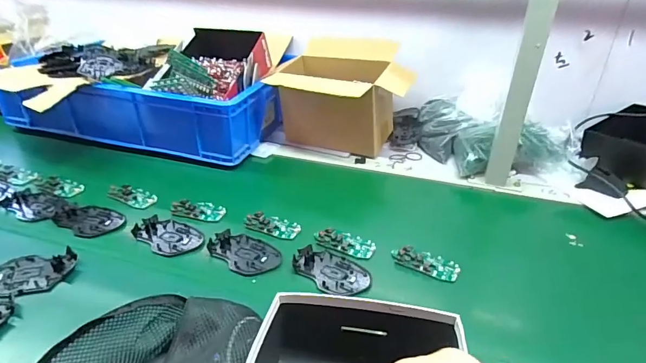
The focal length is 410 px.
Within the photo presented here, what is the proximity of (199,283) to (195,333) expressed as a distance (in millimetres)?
137

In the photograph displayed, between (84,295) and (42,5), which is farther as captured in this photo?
(42,5)

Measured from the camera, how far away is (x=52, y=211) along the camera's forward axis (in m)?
0.707

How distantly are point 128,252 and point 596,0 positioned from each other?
3.242 ft

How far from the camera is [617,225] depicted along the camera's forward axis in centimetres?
70.1

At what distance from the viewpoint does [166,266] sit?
1.969ft

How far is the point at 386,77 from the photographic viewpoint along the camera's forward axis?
31.09 inches

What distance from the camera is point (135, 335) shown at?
1.390 ft

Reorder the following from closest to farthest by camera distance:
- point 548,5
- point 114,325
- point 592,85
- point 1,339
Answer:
point 114,325, point 1,339, point 548,5, point 592,85

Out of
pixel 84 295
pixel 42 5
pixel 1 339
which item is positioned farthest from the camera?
pixel 42 5

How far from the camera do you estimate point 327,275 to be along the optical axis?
1.915 feet

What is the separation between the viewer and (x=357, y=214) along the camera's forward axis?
36.00 inches

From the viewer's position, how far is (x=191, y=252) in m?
0.625

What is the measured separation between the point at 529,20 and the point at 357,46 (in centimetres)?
37.1

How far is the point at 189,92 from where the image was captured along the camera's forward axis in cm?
80.1

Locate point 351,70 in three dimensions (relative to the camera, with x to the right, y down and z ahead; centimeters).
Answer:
(6.8, -26.4, 97.4)

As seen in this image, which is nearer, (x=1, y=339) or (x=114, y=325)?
(x=114, y=325)

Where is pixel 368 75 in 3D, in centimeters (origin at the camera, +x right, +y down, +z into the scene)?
(10.6, -25.0, 96.2)

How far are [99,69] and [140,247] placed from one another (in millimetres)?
466

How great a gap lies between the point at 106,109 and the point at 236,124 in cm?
34.8

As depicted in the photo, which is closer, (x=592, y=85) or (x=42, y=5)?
(x=592, y=85)

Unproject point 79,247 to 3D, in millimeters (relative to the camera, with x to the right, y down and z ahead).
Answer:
(-364, 99, 613)

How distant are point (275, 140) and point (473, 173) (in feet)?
1.488
